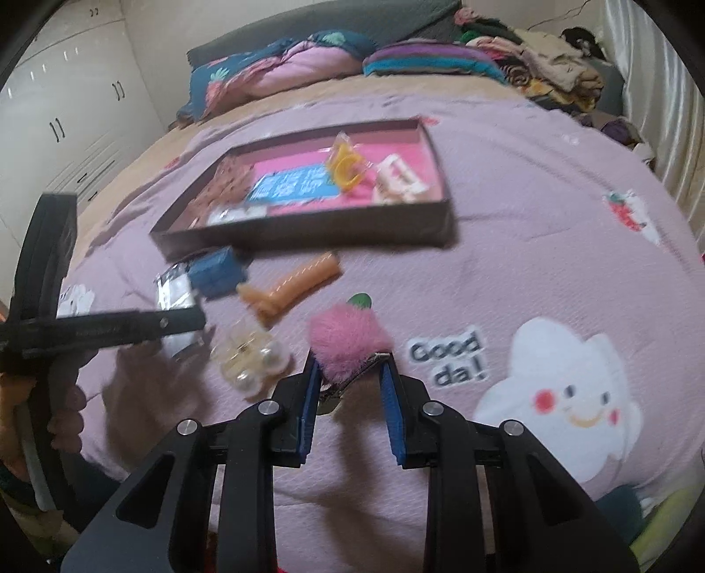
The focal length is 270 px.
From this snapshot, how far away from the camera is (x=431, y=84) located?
66.9 cm

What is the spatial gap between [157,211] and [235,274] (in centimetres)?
30.5

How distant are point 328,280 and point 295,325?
0.135ft

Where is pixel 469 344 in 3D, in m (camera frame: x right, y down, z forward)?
(0.071, 0.032, 0.150)

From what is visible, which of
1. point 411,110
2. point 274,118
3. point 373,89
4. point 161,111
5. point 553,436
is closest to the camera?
point 553,436

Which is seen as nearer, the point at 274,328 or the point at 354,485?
the point at 354,485

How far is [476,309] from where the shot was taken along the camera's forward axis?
6.36 inches

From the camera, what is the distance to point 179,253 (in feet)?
0.815

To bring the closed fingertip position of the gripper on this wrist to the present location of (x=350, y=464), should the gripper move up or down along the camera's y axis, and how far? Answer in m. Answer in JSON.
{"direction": "down", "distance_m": 0.056}

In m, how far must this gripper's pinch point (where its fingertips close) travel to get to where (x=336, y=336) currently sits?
0.030

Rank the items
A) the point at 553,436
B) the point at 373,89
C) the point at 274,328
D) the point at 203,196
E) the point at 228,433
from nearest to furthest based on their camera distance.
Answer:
the point at 228,433 < the point at 553,436 < the point at 274,328 < the point at 203,196 < the point at 373,89

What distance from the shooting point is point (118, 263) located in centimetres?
29.2

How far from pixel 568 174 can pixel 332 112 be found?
0.468 metres

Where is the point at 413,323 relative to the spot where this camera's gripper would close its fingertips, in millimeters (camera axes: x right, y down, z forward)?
(38, -16, 37)

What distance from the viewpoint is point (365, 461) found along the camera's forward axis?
12.2cm

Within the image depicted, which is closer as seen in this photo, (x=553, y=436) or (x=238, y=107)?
(x=553, y=436)

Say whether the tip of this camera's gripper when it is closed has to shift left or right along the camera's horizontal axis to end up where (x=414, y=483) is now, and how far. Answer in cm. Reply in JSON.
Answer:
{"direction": "right", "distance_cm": 3.2}

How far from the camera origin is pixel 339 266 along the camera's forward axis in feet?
0.653

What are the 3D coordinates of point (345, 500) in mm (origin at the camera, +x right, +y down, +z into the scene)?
(-3, 111, 110)

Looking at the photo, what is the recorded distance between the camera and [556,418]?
110 mm

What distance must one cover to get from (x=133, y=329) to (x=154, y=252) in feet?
0.747

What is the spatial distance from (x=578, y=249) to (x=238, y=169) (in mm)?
368

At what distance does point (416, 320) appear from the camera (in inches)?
6.55

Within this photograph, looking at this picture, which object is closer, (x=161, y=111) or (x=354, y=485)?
(x=354, y=485)

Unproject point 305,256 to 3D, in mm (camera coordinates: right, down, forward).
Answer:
(-37, -27, 217)

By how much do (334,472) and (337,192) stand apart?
0.821 feet

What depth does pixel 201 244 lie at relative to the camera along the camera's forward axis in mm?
233
